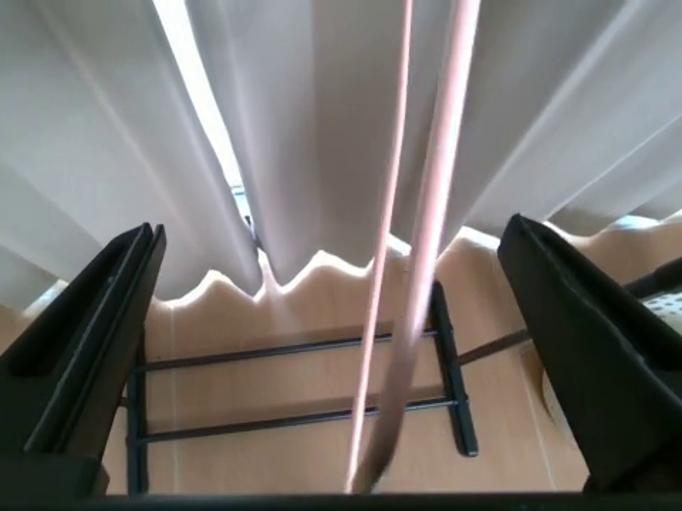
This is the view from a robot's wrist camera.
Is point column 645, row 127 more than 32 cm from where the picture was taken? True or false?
True.
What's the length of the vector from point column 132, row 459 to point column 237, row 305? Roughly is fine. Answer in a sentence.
A string stretched from point column 132, row 459 to point column 237, row 305 would measure 42 cm.
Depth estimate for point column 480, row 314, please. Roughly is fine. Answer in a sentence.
From the lens, point column 480, row 314 is about 118 cm away.
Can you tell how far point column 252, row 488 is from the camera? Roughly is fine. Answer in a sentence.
In this image, the depth of point column 252, row 488 is roughly 100 cm.
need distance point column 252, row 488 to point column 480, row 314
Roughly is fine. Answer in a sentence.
A string stretched from point column 252, row 488 to point column 480, row 314 would measure 67 cm.
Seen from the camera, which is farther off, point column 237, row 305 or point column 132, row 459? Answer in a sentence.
Of point column 237, row 305 and point column 132, row 459, the more distant from the viewpoint is point column 237, row 305.
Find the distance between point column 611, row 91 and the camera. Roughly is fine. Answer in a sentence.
The z-distance from the camera to point column 611, row 91 is 68 cm.
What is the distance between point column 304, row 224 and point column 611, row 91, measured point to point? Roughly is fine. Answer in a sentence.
Taking depth into account, point column 304, row 224 and point column 611, row 91 are 54 cm apart.
